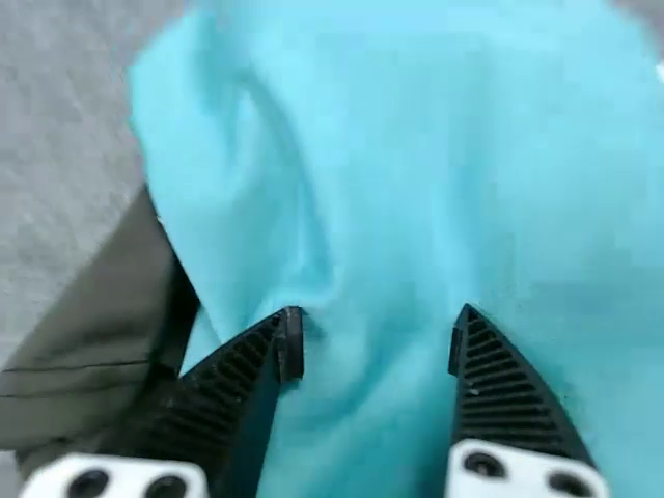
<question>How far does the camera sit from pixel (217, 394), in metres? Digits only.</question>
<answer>0.094</answer>
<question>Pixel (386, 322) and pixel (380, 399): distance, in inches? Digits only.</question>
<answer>0.8</answer>
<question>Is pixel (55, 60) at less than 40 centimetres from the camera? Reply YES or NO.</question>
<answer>YES</answer>
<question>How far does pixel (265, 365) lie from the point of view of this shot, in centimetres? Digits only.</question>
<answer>10.7</answer>
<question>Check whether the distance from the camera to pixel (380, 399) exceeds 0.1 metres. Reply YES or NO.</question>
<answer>YES</answer>
